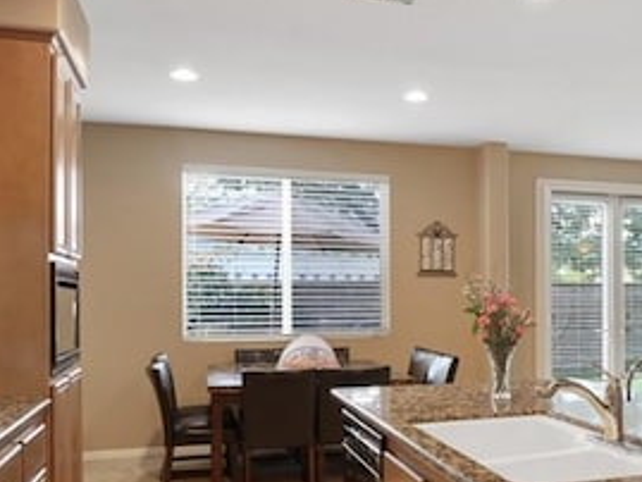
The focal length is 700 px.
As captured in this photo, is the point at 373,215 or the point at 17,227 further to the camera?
the point at 373,215

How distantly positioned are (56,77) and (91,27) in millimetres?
817

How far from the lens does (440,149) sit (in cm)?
624

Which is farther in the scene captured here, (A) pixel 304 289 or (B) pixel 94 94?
(A) pixel 304 289

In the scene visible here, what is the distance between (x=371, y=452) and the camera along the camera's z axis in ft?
7.83

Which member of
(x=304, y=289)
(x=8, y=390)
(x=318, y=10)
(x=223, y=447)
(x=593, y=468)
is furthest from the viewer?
(x=304, y=289)

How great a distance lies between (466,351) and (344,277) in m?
1.30

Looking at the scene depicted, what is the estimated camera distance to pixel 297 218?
5960 millimetres

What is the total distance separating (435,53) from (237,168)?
243 centimetres

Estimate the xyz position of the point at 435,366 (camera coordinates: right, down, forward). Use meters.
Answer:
(0.80, 0.87, 4.65)

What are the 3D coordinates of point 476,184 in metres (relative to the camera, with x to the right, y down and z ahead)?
(1.44, -0.50, 6.25)

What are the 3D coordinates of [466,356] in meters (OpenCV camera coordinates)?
(1.33, 1.06, 6.12)

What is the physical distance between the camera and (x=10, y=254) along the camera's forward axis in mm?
2936

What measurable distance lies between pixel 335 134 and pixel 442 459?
175 inches

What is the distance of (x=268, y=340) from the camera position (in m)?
5.80

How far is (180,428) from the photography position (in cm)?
459

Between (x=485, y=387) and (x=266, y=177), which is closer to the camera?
(x=485, y=387)

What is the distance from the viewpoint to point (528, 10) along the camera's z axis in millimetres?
3266

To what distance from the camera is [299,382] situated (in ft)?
14.2

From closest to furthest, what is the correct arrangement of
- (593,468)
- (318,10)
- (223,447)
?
(593,468) < (318,10) < (223,447)

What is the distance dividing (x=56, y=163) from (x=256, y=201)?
294cm

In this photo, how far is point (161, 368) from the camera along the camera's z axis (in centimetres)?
442

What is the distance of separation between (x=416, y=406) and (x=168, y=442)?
2.47 meters
